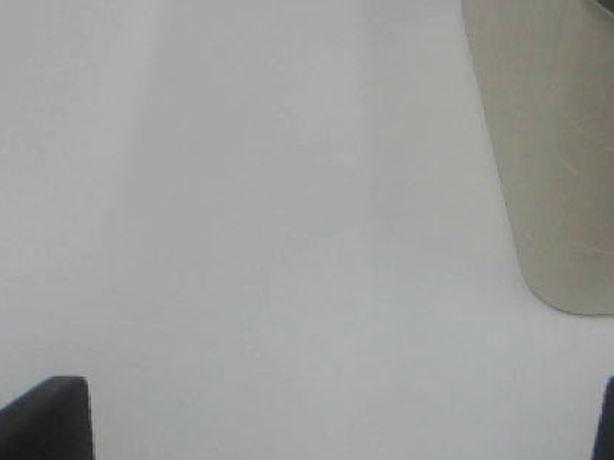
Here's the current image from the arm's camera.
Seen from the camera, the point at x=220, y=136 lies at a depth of 50.9 cm.
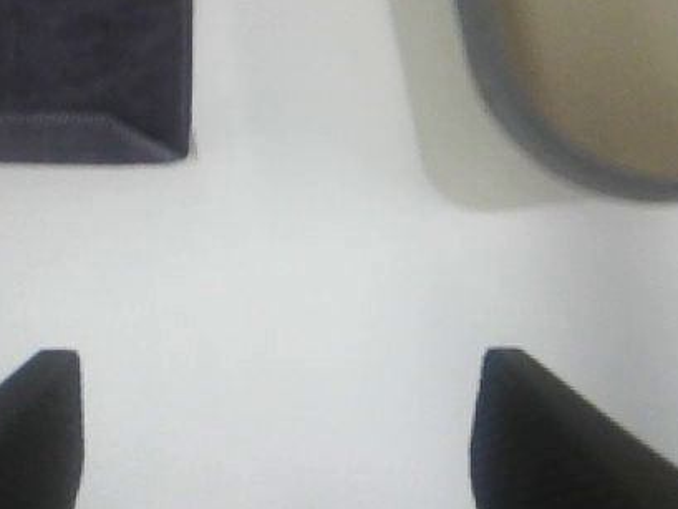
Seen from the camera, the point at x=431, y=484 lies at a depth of 41.2 cm.
